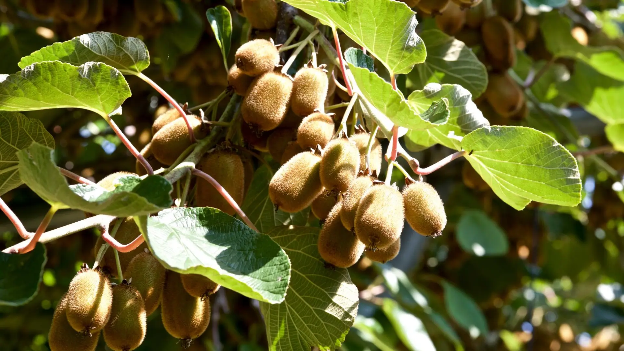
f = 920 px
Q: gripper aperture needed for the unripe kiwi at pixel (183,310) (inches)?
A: ~1.7 in.
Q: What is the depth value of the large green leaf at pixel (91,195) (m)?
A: ~0.717 m.
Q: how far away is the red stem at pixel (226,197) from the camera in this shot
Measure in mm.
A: ~821 mm.
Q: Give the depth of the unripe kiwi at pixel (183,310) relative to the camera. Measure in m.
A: ~0.786 m.
